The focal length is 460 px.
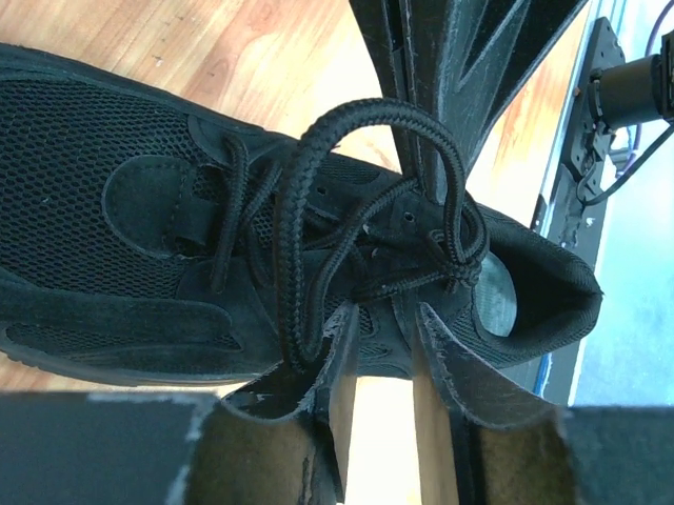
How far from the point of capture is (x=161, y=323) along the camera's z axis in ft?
0.47

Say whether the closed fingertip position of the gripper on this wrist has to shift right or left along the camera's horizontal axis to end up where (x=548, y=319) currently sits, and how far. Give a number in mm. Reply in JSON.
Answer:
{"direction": "right", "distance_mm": 84}

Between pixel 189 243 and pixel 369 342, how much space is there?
73 millimetres

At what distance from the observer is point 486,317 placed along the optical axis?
0.25 m

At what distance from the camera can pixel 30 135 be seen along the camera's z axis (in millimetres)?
119

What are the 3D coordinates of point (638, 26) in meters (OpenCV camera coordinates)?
(0.393, -0.296, 0.551)

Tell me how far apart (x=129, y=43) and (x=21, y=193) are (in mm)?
106

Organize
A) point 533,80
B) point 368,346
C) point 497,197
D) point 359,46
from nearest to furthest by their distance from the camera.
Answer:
point 368,346, point 359,46, point 497,197, point 533,80

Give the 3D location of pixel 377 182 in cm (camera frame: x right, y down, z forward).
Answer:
(1.5, -2.5, 16.0)

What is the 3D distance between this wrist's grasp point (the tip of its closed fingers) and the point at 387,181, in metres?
0.05

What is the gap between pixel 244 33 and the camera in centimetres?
22.7

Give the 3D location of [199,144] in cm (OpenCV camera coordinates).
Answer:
(-3.8, -3.0, 13.4)

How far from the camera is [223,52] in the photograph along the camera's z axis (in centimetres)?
22.0

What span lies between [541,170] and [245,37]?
0.28 metres

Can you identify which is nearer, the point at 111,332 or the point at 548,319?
the point at 111,332

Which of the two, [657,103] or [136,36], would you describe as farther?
[657,103]

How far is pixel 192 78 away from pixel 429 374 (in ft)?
0.57

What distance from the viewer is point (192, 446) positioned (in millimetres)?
34

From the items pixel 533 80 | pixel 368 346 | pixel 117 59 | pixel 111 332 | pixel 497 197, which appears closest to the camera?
pixel 111 332

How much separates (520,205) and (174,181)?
307mm

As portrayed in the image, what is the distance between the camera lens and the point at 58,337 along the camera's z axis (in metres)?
0.14

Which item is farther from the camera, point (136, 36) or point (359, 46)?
point (359, 46)

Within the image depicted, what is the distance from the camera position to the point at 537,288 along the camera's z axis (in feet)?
0.73

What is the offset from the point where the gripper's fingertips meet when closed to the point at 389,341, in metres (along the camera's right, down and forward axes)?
(0.004, 0.014, 0.020)

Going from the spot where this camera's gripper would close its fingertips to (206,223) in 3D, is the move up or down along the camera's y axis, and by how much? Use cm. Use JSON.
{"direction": "up", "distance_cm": 2.7}

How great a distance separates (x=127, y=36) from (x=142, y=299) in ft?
0.40

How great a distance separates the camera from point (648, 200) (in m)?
0.55
